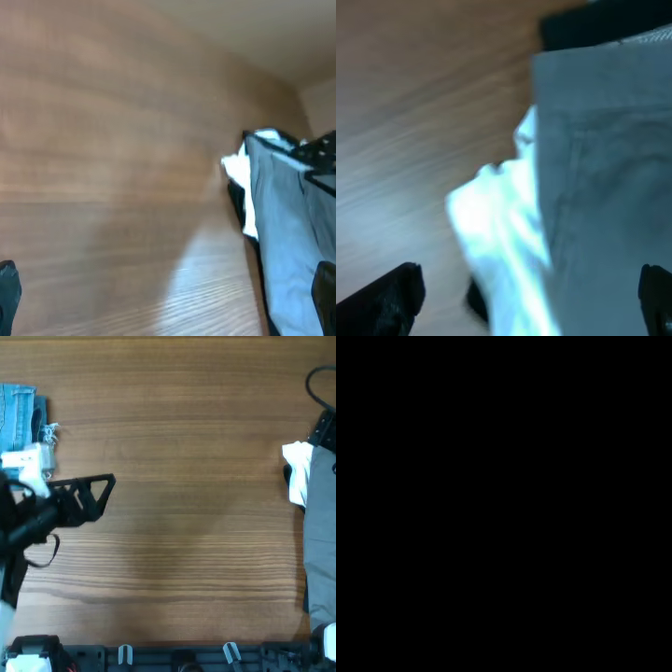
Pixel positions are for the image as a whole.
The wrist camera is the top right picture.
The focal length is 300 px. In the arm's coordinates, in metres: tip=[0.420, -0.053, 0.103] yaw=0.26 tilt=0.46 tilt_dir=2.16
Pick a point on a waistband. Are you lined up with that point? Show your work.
Waistband: at (646, 49)
Spot straight below the gripper: (555, 225)
Gap right in the picture ≈ 0.052 m
Gap up in the picture ≈ 0.103 m
Picture right, in the arm's axes = (cos(yaw), sin(yaw)) = (cos(0.26), sin(0.26)) = (0.966, 0.257)
Picture up, in the arm's axes = (-sin(yaw), cos(yaw)) = (-0.257, 0.966)
Move = gap right * picture right + gap up * picture up = 0.052 * (0.966, 0.257) + 0.103 * (-0.257, 0.966) = (0.024, 0.113) m
Target = tip + move = (0.420, -0.053) + (0.024, 0.113) = (0.444, 0.060) m
Distance to move = sqrt(0.024^2 + 0.113^2) = 0.116 m
Lined up (within 0.02 m)? 0.116 >= 0.02, so no
